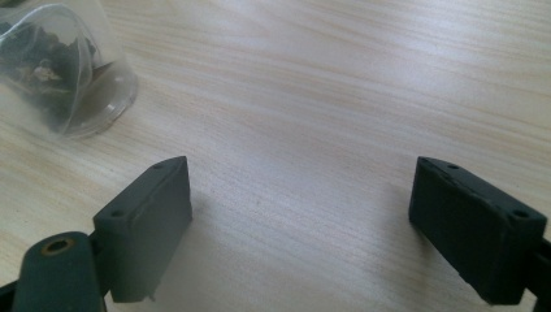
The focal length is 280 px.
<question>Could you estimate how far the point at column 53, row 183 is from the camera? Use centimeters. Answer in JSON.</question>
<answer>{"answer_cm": 11.6}</answer>
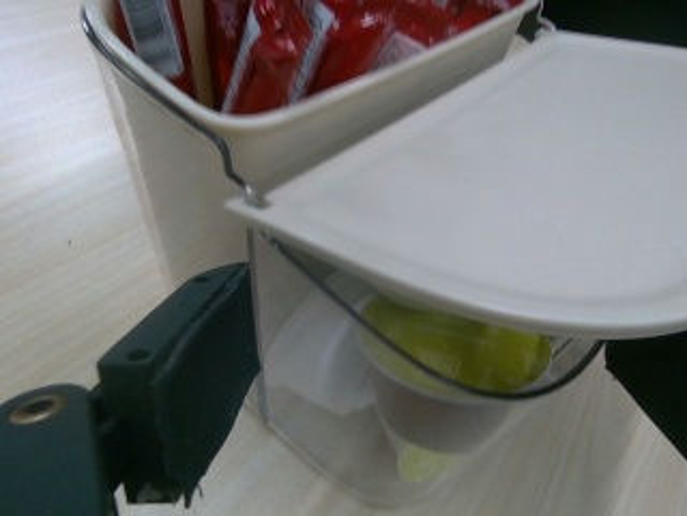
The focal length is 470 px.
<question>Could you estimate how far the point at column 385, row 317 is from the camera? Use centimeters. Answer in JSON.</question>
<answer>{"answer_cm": 13.1}</answer>
